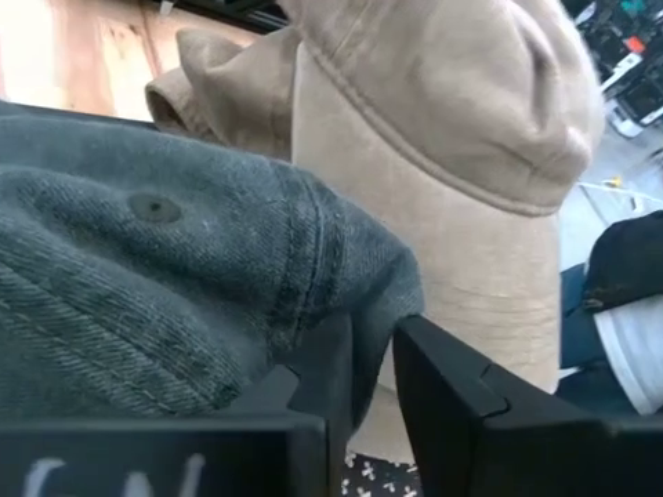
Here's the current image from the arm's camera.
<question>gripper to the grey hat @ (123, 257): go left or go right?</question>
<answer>Left.</answer>
